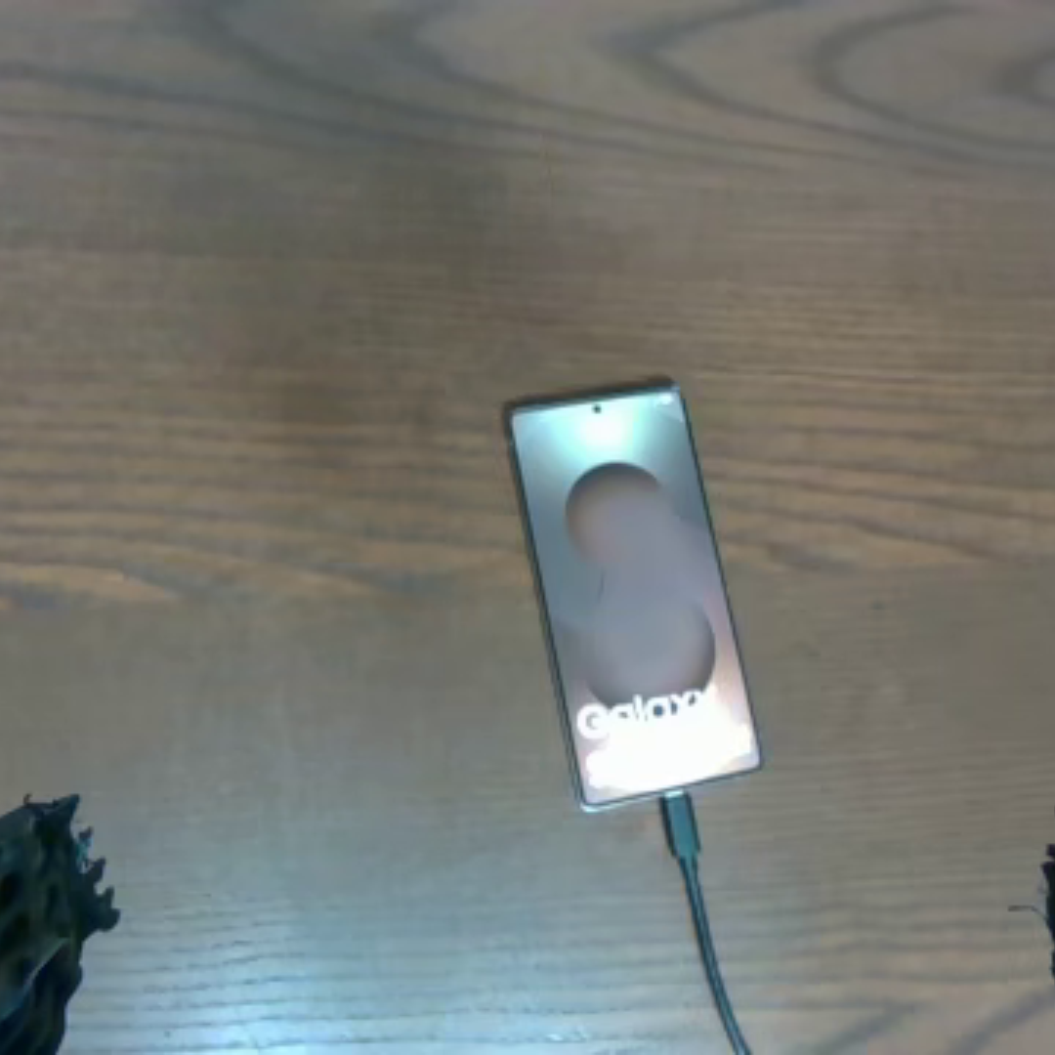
width of the phone located at 608,473 (cm)? Round it. Format: JSON

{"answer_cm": 8}

Need to know how long the phone located at 608,473 is before moving on. (in cm) Round it. Format: JSON

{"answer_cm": 16}

how far away is the phone located at 608,473 from the camera in this shot
(in cm) Round it. Format: JSON

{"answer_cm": 39}

